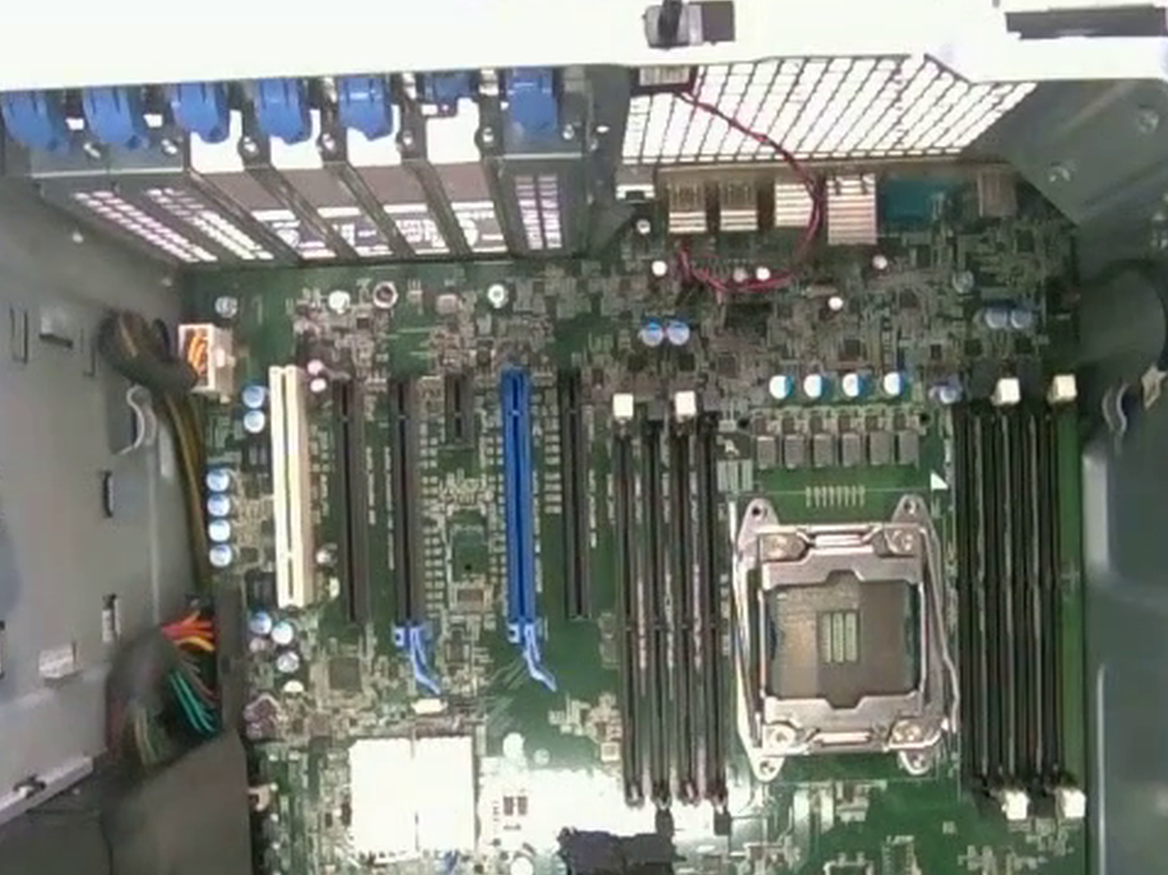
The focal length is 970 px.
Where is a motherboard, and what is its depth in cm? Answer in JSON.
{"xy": [602, 543], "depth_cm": 35.5}
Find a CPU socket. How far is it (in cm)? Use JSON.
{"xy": [841, 617], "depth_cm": 35.2}
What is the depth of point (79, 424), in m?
0.283
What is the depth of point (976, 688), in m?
0.353
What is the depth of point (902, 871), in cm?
35.7
